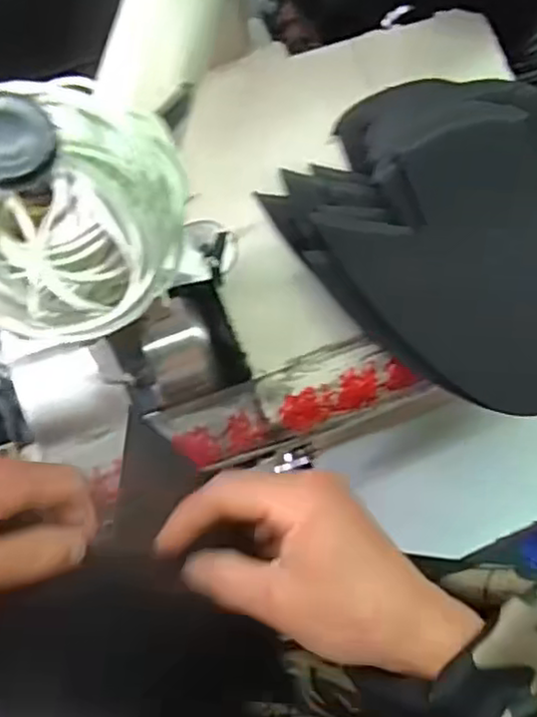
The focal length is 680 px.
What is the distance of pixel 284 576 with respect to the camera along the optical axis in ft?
0.958

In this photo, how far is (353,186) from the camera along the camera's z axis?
38.9cm

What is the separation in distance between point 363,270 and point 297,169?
0.257 ft

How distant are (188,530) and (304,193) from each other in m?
0.198

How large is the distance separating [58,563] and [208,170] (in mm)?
226

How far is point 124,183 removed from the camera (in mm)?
191

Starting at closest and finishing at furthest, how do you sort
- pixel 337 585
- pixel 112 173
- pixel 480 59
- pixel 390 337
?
1. pixel 112 173
2. pixel 337 585
3. pixel 390 337
4. pixel 480 59

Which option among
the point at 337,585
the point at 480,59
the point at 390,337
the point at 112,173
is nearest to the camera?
the point at 112,173

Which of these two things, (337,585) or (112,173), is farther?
(337,585)

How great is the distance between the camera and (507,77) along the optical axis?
0.417 m

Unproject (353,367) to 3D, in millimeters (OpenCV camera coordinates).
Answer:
(49, 5, 389)

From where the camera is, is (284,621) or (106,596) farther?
(106,596)

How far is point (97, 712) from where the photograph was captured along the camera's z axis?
43.1 cm

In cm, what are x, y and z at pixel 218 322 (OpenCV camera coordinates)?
(-2.8, -2.0, 38.6)

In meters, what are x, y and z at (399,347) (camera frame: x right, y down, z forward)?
(0.073, -0.006, 0.378)

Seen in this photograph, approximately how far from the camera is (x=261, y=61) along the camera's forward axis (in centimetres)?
40.6

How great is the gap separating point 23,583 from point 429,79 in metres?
0.353

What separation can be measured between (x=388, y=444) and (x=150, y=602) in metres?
0.232

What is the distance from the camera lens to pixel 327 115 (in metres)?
0.403

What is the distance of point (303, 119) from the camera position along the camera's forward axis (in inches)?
15.80

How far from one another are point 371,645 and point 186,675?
0.700 ft

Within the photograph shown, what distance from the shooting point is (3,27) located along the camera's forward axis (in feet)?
1.541

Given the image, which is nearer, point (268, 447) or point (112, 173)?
point (112, 173)
